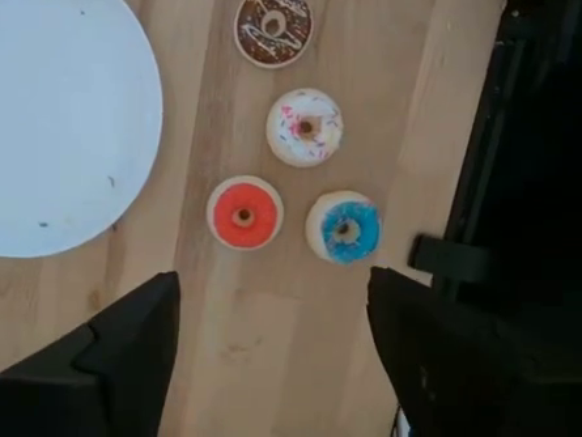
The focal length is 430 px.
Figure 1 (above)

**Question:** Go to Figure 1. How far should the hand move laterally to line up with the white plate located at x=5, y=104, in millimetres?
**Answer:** 160 mm left

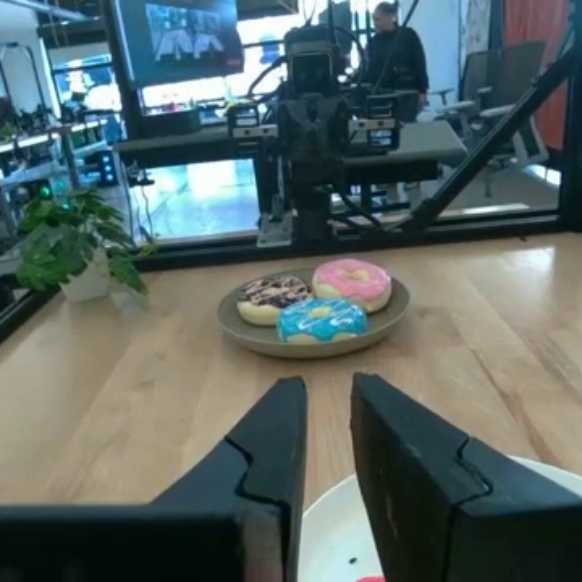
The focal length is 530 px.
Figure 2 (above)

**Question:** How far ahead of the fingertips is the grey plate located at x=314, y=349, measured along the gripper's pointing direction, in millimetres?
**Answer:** 303 mm

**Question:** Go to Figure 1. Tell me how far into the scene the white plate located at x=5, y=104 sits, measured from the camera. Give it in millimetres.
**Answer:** 279 mm

